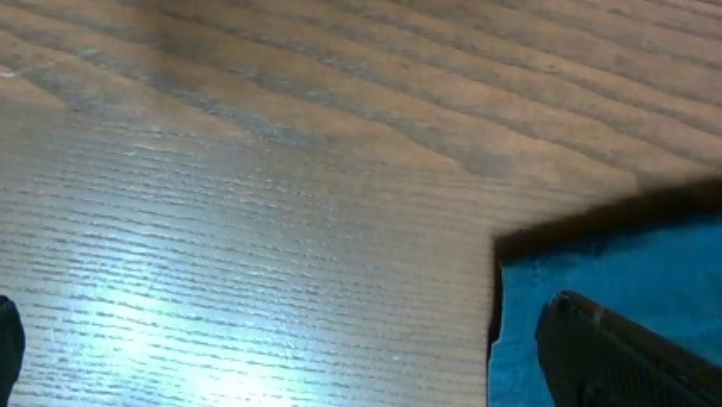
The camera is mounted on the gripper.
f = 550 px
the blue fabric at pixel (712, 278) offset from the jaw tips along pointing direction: 11 cm.
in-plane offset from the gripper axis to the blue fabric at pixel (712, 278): Right by 19 cm / down by 9 cm.
